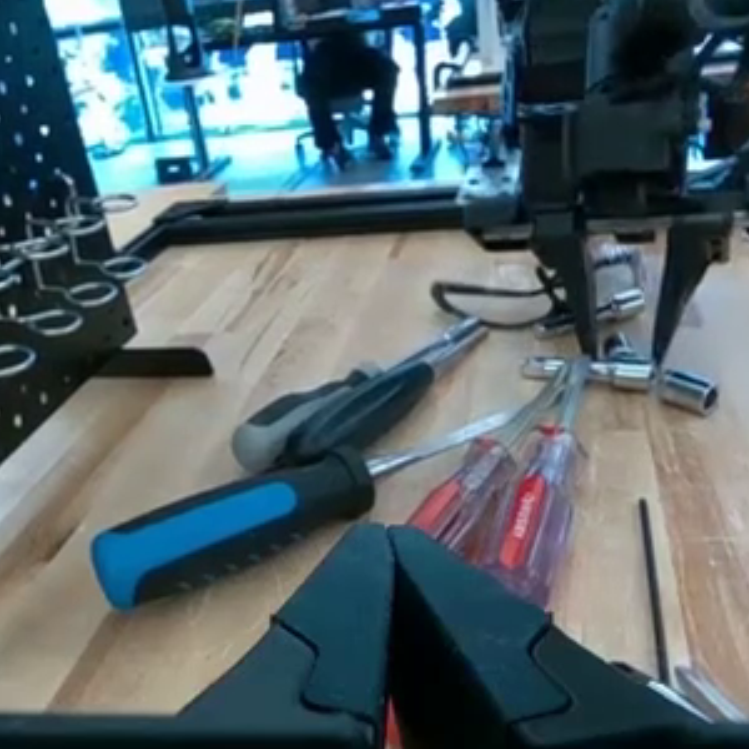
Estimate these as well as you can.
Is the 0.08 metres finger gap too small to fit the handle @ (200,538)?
No
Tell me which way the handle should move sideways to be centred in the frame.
Right
